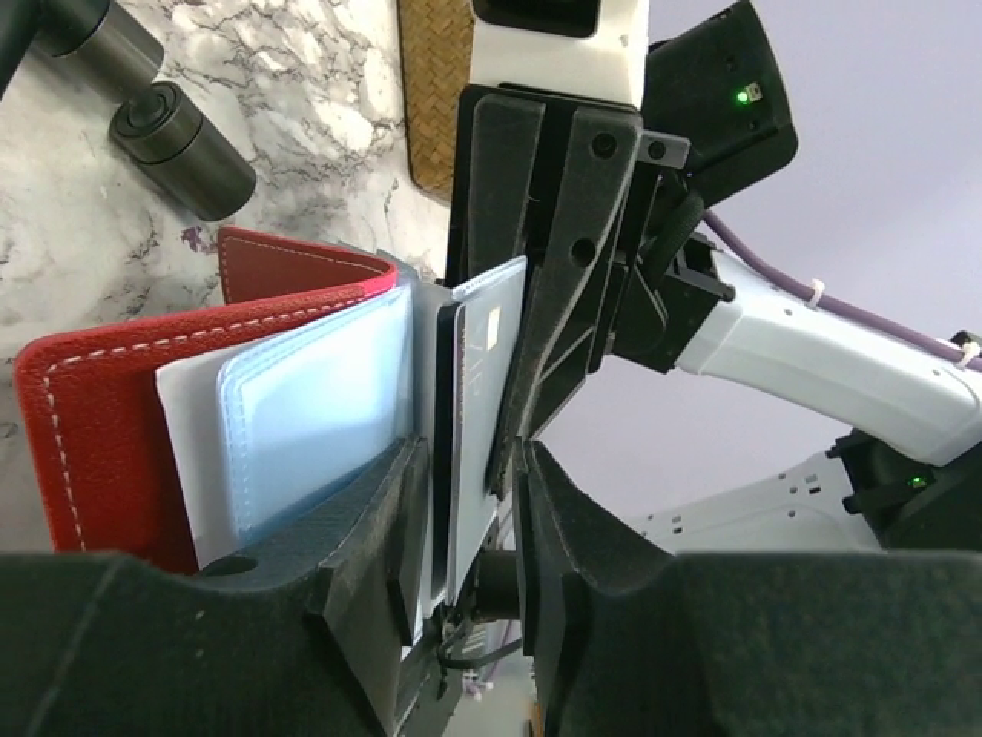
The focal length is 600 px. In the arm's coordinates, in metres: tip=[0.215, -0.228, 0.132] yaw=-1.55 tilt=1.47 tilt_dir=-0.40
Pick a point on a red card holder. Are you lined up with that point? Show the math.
Red card holder: pixel (86, 383)
Where the gripper would land if lowered vertically: (76, 465)
Error right in the image ≈ -0.078 m
Error up in the image ≈ 0.001 m
Image right, in the arm's axes = (cos(yaw), sin(yaw)) = (cos(-1.55), sin(-1.55)) = (0.021, -1.000)
Image up, in the arm's axes = (-sin(yaw), cos(yaw)) = (1.000, 0.021)
Move = error right × image right + error up × image up = -0.078 × (0.021, -1.000) + 0.001 × (1.000, 0.021) = (-0.001, 0.078) m
Target = tip + move = (0.215, -0.228) + (-0.001, 0.078) = (0.214, -0.150) m
Length of the move = √((-0.001)² + 0.078²) = 0.078 m
Lined up (within 0.02 m)? 0.078 ≥ 0.02, so no
